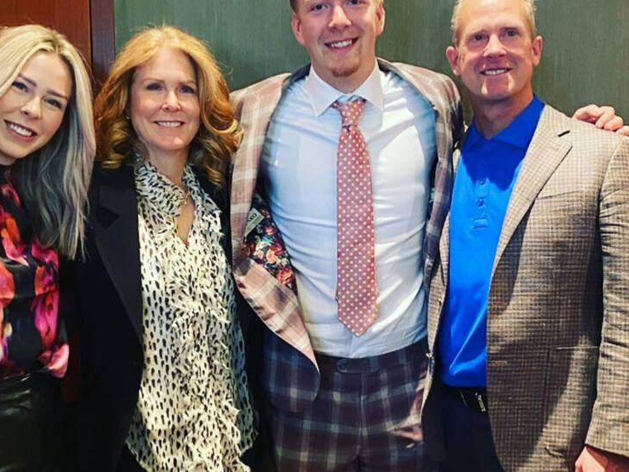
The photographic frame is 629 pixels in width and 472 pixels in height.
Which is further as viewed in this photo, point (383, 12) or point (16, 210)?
point (383, 12)

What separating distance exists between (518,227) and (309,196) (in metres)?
0.57

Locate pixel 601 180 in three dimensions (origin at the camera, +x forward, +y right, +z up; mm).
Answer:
(1522, 632, 123)

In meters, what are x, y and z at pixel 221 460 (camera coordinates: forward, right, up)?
(1.72, -0.24, -0.57)

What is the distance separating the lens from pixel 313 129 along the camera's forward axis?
1.90m

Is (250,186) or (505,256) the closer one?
(505,256)

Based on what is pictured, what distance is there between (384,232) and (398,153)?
0.73 ft

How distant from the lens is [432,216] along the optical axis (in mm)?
1816

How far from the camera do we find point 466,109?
2.27 metres

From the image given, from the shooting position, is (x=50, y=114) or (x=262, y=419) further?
(x=262, y=419)

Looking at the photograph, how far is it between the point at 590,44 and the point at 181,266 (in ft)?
4.85

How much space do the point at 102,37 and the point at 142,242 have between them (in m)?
0.87

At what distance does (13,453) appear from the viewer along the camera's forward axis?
4.94 ft

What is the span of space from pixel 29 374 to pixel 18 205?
16.0 inches

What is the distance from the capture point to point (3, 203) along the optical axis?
1.58m

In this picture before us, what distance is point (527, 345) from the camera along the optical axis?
1.56m

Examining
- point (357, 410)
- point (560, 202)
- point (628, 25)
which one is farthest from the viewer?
point (628, 25)

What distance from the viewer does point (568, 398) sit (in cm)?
156

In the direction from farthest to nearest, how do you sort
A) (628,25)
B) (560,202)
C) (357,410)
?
(628,25) > (357,410) > (560,202)

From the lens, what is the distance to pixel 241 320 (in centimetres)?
182

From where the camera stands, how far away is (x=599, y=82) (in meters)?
2.21

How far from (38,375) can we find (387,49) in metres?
1.47

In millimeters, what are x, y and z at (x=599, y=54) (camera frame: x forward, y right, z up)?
(2195, 907, 578)
